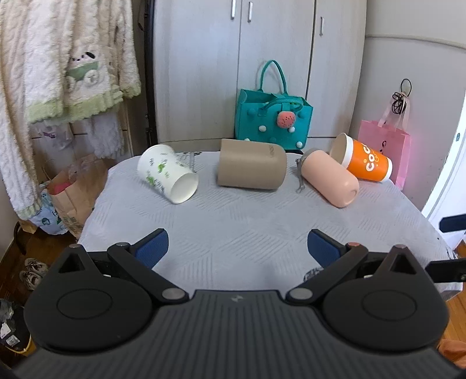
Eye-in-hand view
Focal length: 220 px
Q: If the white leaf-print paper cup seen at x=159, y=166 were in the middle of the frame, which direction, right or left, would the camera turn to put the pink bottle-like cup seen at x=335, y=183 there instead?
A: Right
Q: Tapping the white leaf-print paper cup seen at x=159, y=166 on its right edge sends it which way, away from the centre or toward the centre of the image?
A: Away from the centre
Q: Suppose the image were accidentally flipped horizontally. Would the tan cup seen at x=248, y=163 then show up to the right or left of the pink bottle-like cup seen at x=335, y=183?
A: Right
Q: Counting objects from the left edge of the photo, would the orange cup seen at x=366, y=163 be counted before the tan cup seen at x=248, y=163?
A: No
